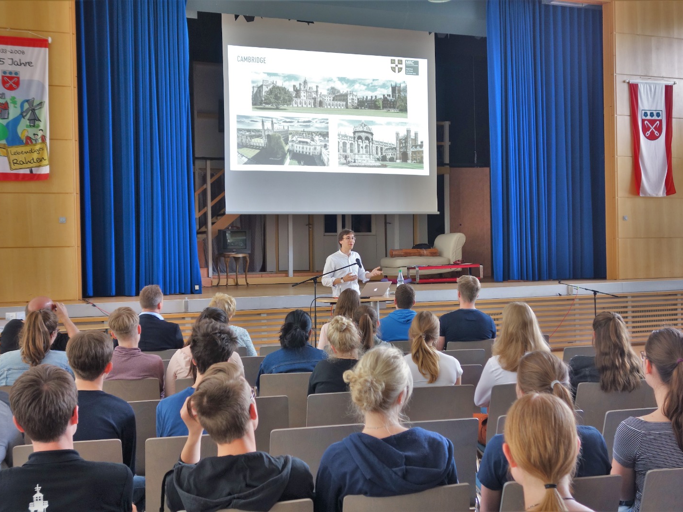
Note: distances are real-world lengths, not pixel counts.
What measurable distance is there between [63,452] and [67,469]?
0.16 ft

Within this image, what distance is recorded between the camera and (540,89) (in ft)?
30.5

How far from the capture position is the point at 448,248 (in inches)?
388

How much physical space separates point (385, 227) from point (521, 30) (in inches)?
169

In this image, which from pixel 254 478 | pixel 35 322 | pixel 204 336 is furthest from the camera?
pixel 35 322

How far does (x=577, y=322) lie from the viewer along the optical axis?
27.3 ft

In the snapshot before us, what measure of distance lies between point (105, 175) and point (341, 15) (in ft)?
12.8

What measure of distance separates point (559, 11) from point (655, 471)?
919cm

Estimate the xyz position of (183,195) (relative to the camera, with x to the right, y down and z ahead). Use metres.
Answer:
(-2.11, -0.81, 8.07)

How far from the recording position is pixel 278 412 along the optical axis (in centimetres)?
261

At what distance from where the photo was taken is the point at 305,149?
339 inches

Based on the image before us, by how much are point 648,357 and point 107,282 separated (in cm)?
685

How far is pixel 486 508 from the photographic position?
1.83 m

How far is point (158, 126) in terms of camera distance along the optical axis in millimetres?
7974

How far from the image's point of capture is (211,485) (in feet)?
5.17

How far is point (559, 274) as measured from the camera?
30.9 ft

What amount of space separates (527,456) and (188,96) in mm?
7642

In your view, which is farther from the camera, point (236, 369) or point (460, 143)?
point (460, 143)

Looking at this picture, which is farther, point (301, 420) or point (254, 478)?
point (301, 420)

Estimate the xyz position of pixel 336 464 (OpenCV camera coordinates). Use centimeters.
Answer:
(-2, 61, 177)

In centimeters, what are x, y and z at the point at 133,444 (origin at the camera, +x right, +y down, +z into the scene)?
(-83, 76, 242)

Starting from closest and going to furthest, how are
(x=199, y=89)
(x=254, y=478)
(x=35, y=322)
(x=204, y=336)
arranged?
(x=254, y=478), (x=204, y=336), (x=35, y=322), (x=199, y=89)
